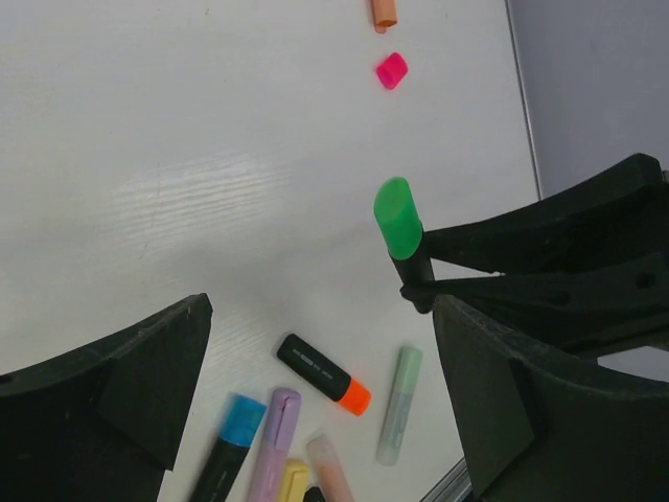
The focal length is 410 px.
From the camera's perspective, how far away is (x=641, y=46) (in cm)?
52.5

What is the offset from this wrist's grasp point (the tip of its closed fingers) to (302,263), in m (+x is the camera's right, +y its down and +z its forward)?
(-0.024, -0.011, 0.206)

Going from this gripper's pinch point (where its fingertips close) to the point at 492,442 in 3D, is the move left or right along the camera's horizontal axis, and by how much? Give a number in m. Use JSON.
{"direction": "right", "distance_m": 0.043}

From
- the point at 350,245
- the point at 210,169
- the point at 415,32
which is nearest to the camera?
the point at 210,169

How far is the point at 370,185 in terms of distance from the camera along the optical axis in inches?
15.97

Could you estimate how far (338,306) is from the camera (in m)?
0.379

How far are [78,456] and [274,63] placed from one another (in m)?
0.332

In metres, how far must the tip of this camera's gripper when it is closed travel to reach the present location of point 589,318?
0.121

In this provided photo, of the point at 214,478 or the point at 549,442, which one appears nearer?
the point at 549,442

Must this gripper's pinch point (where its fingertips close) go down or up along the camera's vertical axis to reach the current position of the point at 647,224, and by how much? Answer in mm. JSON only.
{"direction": "up", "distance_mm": 31}

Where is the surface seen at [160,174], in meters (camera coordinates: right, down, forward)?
(-0.124, -0.058, 0.285)

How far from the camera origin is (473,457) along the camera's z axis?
0.110m

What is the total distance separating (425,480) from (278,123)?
1.320ft

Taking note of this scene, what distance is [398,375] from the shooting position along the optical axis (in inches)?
16.44

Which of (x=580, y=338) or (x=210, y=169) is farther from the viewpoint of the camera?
(x=210, y=169)

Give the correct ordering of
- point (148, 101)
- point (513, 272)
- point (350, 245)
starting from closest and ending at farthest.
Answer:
point (513, 272) < point (148, 101) < point (350, 245)

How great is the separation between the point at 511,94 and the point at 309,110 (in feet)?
1.173

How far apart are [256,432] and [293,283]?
123mm

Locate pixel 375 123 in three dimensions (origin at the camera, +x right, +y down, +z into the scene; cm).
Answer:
(3.9, -13.4, 41.1)

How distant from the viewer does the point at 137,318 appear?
27.5 cm

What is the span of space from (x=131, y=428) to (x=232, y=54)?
11.86 inches

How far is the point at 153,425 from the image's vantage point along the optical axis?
0.105 metres

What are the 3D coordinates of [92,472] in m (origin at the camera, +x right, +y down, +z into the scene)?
(-0.048, 0.042, 0.080)

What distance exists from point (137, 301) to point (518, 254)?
24.3 centimetres

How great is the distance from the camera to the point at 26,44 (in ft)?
0.785

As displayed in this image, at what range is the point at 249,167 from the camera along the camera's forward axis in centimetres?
32.6

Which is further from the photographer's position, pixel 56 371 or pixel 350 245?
pixel 350 245
